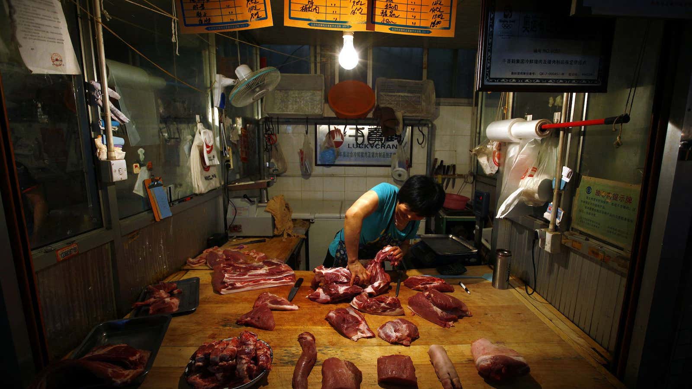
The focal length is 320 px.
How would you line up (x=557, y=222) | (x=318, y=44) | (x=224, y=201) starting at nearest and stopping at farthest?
(x=557, y=222)
(x=224, y=201)
(x=318, y=44)

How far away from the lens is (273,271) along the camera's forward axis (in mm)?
2846

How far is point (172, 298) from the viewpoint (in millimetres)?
2373

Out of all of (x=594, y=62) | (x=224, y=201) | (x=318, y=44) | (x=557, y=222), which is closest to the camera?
(x=594, y=62)

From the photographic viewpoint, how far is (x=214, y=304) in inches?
94.3

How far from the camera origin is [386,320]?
224 cm

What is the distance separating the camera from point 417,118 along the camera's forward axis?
206 inches

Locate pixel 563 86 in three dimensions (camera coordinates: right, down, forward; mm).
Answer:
(1195, -594, 1748)

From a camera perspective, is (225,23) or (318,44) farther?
(318,44)

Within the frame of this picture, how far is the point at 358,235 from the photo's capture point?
271cm

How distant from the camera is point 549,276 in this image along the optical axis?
2.46 meters

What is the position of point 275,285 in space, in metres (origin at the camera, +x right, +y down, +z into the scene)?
(-0.60, 0.77, 2.69)

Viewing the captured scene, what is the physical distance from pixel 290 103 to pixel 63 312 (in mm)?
3958

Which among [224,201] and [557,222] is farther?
[224,201]

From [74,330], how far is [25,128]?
3.91 ft

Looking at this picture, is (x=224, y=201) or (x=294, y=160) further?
(x=294, y=160)

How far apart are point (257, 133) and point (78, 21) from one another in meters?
3.40

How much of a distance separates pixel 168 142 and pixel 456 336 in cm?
286

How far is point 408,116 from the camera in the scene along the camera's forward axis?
518 cm

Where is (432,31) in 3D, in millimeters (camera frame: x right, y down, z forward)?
(707, -1331, 2598)

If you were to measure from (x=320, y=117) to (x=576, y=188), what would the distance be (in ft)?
12.8

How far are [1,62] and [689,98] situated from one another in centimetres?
320

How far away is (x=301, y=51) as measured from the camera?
17.7 ft
